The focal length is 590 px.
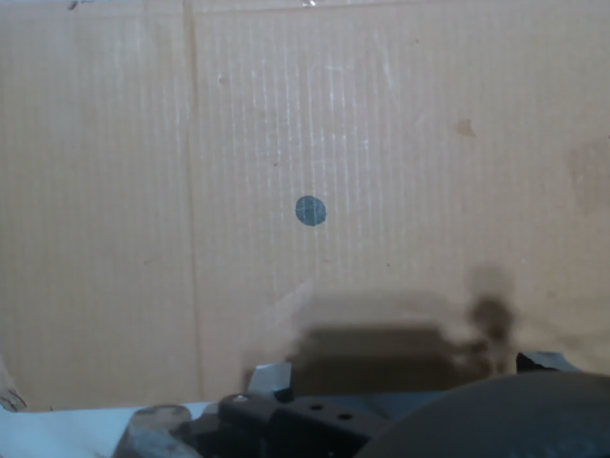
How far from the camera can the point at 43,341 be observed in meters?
0.417

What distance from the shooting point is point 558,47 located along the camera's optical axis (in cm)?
42.1

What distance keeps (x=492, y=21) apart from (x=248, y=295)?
25.9cm

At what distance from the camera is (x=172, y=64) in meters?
0.418

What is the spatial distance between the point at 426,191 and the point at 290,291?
121 mm

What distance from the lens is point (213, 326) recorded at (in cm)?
42.0

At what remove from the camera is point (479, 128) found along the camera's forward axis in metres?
0.421

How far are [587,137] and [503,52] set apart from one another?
0.084m

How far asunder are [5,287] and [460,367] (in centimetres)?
32.7

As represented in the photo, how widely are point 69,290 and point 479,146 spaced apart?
0.308 metres

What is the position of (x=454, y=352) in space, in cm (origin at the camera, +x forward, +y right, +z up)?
(42.2, 10.6, -8.8)

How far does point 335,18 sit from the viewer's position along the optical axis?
419 mm

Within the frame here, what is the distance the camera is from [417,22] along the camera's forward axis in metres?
0.420

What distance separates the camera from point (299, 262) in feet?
1.381

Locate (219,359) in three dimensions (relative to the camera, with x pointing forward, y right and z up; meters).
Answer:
(0.419, -0.061, -0.093)

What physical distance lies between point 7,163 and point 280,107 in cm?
19.7

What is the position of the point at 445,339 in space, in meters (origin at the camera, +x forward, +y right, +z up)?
(0.422, 0.100, -0.079)

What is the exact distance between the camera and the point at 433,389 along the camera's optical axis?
0.421 metres
